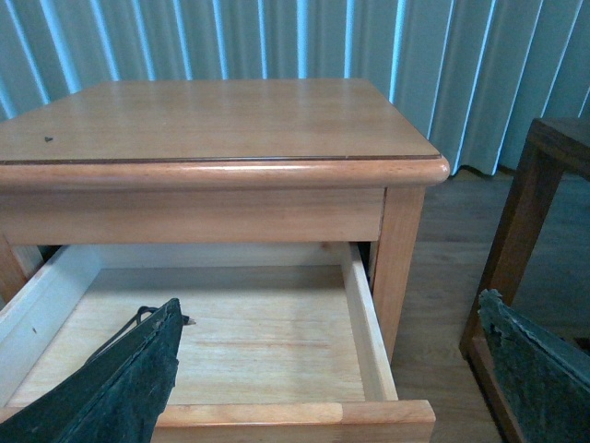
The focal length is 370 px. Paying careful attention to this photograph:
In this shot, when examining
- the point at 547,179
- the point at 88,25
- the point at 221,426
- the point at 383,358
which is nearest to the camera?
the point at 221,426

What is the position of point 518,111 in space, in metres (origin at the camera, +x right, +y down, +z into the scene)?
(0.861, -0.442, 1.404)

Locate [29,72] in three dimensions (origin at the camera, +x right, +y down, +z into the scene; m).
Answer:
(-0.888, -0.512, 1.214)

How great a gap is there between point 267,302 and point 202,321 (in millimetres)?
79

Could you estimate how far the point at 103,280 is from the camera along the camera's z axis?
1.570 ft

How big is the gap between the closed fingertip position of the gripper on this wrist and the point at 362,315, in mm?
265

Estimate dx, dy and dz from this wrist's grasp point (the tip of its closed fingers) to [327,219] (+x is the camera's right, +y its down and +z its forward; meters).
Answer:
(0.023, -0.029, 0.251)

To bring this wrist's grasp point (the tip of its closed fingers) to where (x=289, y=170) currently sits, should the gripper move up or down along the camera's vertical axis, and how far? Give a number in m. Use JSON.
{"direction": "up", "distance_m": 0.070}

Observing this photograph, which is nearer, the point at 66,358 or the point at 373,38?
the point at 66,358

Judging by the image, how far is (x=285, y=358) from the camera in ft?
1.224

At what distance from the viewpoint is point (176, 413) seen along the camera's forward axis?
222mm

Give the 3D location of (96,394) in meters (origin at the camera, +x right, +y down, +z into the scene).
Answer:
(-0.035, 0.030, 0.064)

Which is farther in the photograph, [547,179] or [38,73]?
[38,73]

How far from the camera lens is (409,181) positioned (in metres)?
0.320

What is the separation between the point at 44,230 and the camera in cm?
35.7

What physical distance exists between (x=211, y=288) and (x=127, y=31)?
1.086m

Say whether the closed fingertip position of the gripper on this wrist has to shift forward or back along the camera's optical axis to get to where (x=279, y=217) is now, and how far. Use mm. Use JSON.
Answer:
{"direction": "forward", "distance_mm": 250}

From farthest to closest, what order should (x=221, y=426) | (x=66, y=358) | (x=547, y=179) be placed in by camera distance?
(x=547, y=179) > (x=66, y=358) > (x=221, y=426)

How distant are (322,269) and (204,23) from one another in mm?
1045

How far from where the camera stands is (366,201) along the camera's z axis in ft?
1.122

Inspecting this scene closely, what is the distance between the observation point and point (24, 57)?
3.908ft

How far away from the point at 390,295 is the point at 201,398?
0.222m

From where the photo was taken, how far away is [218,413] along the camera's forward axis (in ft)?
0.728

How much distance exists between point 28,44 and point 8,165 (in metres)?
1.184

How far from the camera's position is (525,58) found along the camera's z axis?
1.252 metres

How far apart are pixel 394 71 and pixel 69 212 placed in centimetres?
123.1

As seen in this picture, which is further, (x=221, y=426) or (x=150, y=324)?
(x=221, y=426)
